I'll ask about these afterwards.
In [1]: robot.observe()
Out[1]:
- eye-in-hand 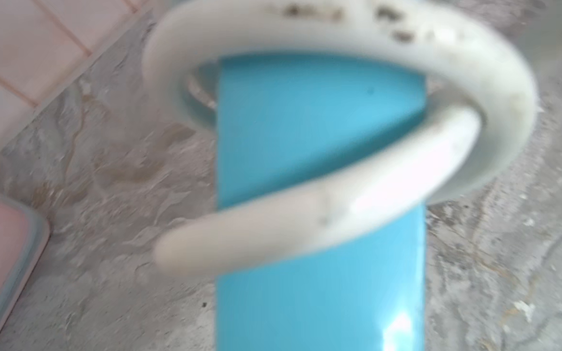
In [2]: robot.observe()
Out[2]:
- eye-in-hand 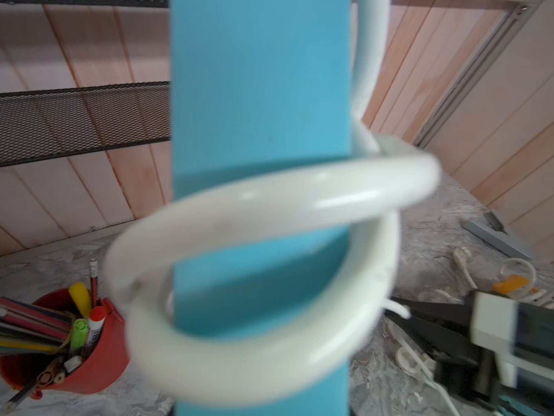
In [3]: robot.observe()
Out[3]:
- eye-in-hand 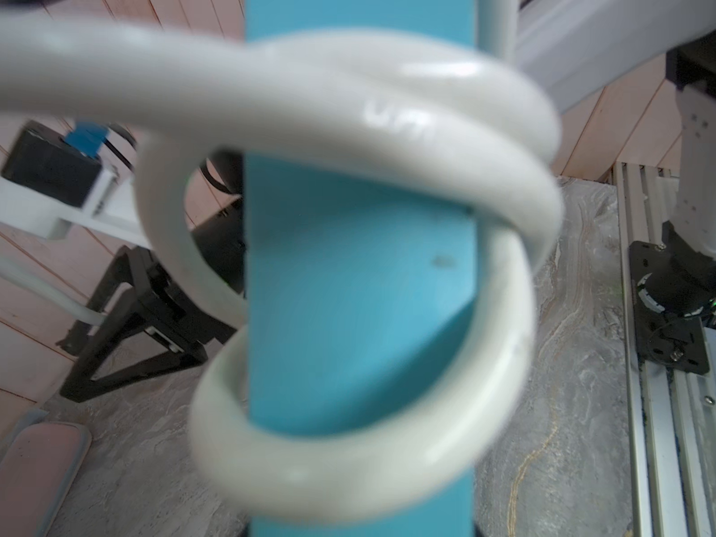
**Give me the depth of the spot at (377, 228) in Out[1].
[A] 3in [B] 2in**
B

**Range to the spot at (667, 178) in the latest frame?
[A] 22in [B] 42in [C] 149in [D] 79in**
A

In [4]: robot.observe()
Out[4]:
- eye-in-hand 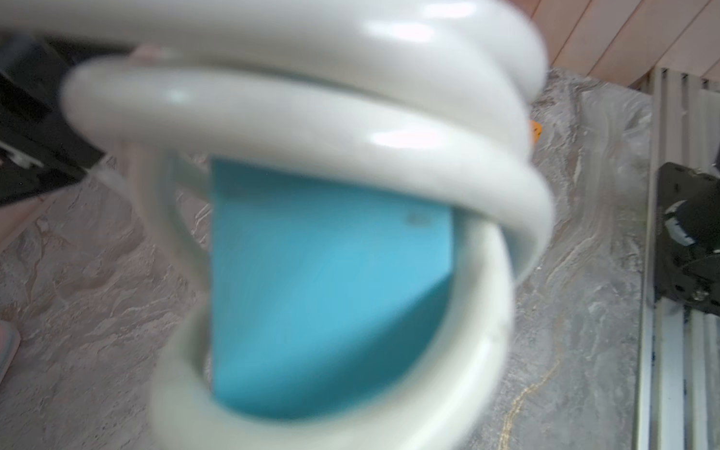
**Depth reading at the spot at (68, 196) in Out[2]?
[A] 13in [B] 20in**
A

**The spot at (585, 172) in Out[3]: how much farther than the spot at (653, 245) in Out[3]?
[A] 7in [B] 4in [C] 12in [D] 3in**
A

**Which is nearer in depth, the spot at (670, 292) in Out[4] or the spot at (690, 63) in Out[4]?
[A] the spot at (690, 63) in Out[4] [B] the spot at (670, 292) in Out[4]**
B

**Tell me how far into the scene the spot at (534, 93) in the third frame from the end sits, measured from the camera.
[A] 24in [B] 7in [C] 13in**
A

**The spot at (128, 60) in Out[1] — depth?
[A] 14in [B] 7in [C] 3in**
A

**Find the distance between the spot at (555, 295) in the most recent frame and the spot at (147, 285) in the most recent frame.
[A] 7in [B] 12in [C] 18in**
C

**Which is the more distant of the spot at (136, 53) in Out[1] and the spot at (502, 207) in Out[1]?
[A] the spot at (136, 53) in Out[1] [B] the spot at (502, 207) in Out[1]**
A

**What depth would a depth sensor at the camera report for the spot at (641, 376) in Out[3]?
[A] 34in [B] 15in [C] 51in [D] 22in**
B

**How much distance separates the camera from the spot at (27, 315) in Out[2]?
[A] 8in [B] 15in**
A

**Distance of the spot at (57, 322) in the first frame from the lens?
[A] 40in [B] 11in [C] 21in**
B

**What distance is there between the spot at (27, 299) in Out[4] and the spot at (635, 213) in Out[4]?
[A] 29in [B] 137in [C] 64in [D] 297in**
A

